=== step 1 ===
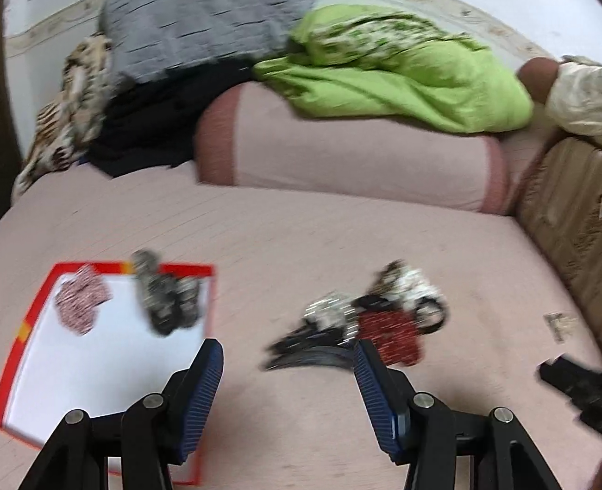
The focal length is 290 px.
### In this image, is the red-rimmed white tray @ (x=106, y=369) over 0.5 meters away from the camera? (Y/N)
N.

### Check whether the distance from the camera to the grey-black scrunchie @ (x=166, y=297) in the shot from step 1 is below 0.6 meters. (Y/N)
Y.

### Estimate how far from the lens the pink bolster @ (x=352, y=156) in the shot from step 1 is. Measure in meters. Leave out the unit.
0.59

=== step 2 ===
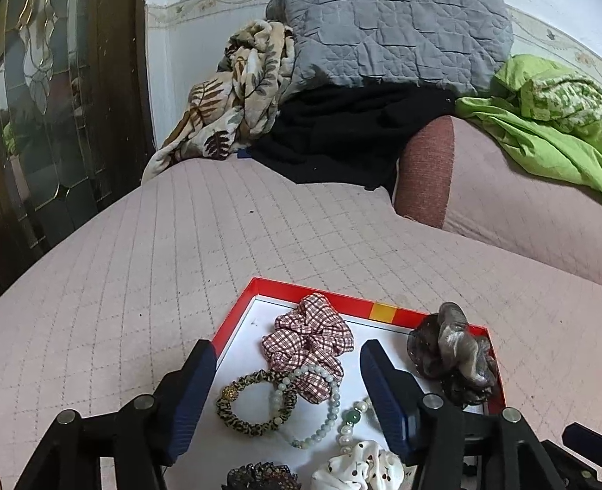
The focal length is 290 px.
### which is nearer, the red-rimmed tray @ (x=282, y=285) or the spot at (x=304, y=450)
spot at (x=304, y=450)

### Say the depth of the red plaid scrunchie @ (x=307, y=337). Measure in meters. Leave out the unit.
0.24

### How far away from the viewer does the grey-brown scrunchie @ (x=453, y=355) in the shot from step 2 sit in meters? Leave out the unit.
0.18

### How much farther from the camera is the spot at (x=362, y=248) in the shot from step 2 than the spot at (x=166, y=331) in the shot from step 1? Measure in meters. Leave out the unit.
0.13

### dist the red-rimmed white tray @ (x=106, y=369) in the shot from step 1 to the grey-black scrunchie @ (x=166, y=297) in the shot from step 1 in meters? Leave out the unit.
0.11

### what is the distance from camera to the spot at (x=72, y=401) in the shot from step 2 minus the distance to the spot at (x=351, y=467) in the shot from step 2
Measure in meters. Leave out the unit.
0.04

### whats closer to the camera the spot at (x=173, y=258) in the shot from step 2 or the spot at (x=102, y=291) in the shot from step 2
spot at (x=102, y=291) in the shot from step 2

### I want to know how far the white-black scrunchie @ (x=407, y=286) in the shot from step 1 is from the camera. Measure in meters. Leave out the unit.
0.36

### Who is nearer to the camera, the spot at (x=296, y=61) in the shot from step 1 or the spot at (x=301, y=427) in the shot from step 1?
spot at (x=301, y=427) in the shot from step 1

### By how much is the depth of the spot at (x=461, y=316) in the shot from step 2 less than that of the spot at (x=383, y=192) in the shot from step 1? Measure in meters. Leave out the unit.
0.44

